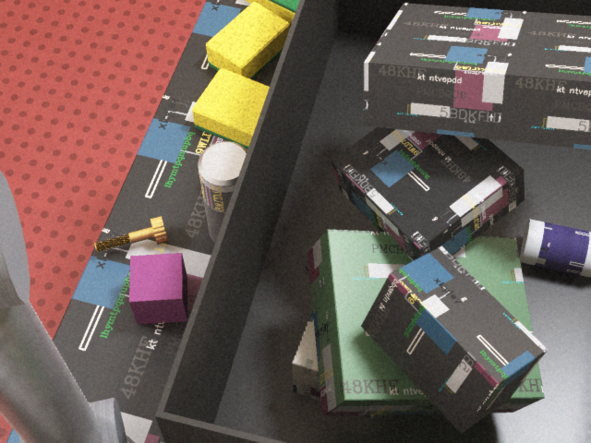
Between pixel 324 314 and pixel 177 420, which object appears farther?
pixel 324 314

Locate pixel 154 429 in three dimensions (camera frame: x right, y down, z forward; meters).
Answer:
(-0.137, 0.203, 0.967)

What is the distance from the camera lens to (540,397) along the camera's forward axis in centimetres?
88.4

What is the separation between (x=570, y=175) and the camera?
3.643 ft

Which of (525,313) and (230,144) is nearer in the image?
(525,313)

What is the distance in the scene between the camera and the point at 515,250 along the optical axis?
0.938 metres

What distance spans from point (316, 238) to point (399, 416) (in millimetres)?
216

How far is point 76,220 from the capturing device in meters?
1.920

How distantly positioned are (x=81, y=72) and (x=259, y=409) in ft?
4.301

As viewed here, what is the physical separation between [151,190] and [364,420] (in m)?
0.353

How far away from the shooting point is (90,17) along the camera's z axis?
86.23 inches

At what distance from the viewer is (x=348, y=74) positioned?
3.901 feet

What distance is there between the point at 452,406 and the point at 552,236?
0.970 feet

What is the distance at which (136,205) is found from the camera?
1.100 m

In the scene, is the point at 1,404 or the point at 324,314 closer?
the point at 1,404

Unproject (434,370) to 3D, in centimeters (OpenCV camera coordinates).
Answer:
(11.1, 11.9, 79.3)

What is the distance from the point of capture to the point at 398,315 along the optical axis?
80.3cm
